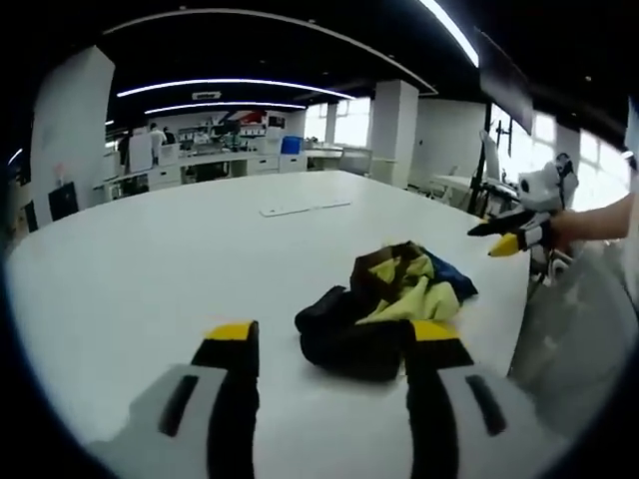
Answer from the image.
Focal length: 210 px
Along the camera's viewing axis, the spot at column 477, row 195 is 0.89m out.
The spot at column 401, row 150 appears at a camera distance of 4.30m.
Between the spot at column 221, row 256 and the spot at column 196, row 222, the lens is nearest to the spot at column 221, row 256.
